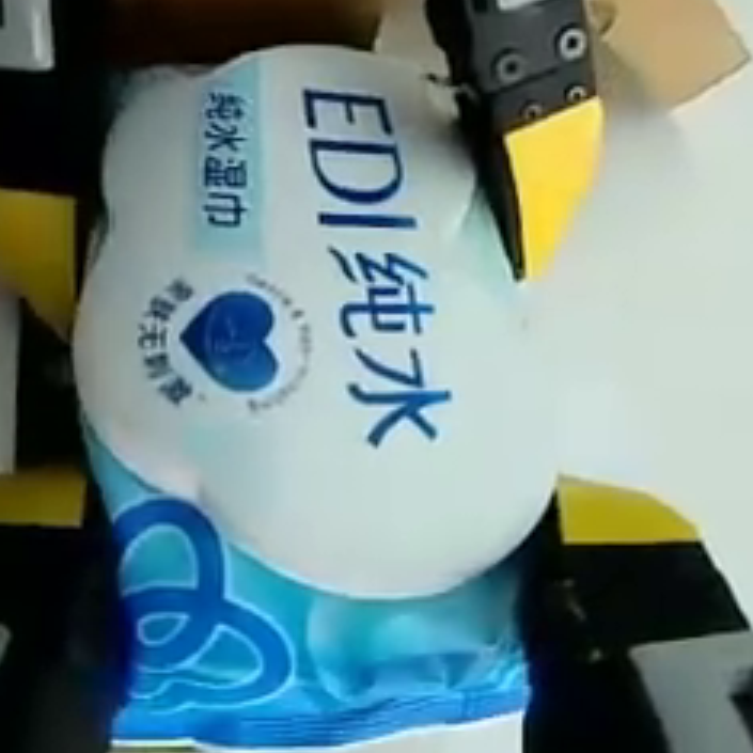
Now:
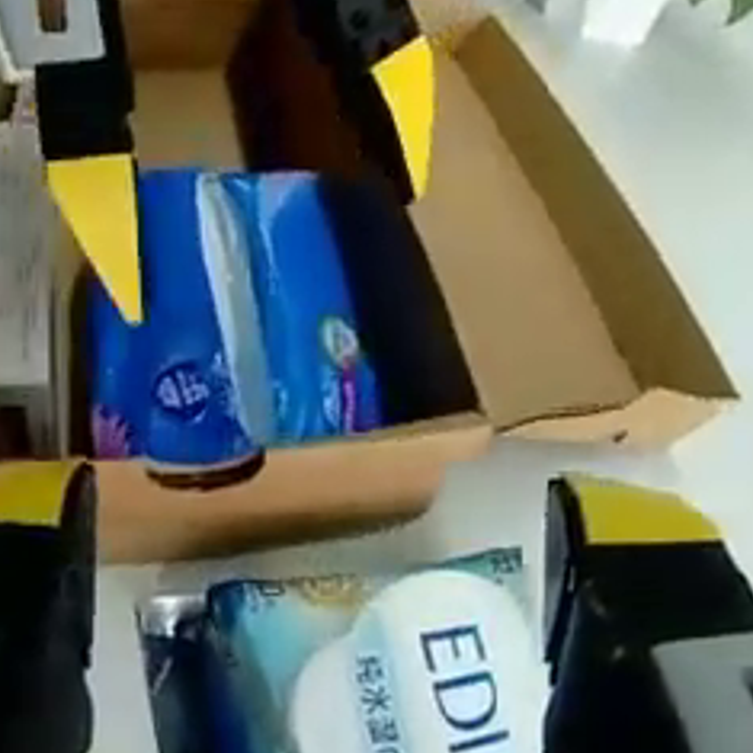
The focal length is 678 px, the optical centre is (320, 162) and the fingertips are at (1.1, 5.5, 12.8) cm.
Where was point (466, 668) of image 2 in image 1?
[361, 135]
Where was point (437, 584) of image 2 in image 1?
[343, 57]
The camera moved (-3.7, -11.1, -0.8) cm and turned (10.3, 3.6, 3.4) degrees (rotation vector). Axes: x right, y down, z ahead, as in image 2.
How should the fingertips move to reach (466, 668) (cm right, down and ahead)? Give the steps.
Match in image 1: (361, 135)
Lens distortion: too large to triangulate
Estimated depth ≈ 13.6 cm
Right of the camera ≈ 3.7 cm
Down from the camera ≈ 13.0 cm
Offset = (right, down, depth) - fingertips = (3.7, 13.0, 13.6) - (1.1, 5.5, 12.8) = (2.6, 7.5, 0.8) cm
Would the fingertips close on that exact spot? no
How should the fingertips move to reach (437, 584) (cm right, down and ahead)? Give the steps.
Match in image 1: (343, 57)
Lens distortion: too large to triangulate
Estimated depth ≈ 15.5 cm
Right of the camera ≈ 3.1 cm
Down from the camera ≈ 11.4 cm
Offset = (right, down, depth) - fingertips = (3.1, 11.4, 15.5) - (1.1, 5.5, 12.8) = (2.0, 5.9, 2.7) cm
Would the fingertips close on that exact spot? no
